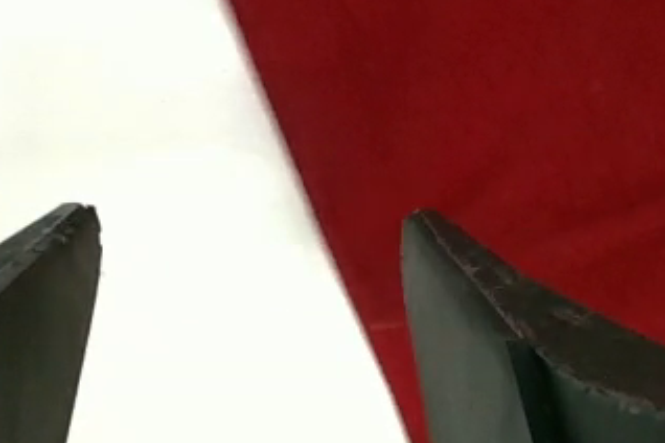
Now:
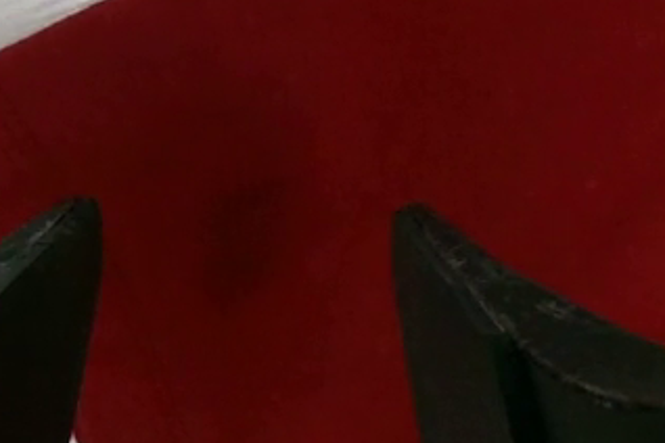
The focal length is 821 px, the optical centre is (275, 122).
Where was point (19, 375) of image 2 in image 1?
on the gripper
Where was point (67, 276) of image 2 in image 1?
on the gripper
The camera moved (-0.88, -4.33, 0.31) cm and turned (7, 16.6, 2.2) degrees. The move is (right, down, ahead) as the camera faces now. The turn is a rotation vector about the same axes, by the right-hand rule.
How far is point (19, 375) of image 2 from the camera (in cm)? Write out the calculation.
In image 1: it moves with the camera, so can't triangulate
Depth ≈ 10.4 cm
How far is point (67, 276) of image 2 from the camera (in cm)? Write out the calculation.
In image 1: it moves with the camera, so can't triangulate
Depth ≈ 12.7 cm
